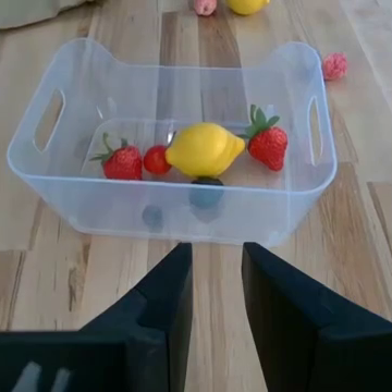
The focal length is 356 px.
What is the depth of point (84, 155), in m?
0.319
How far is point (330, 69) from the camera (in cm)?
35.2
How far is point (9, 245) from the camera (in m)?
0.270
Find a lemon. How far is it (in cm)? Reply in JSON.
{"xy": [203, 149], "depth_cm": 26.9}
